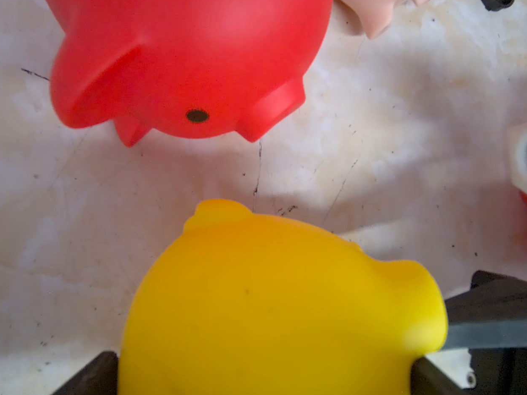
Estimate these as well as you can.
the red piggy bank up/down from approach axis (gripper frame) - up 9 centimeters
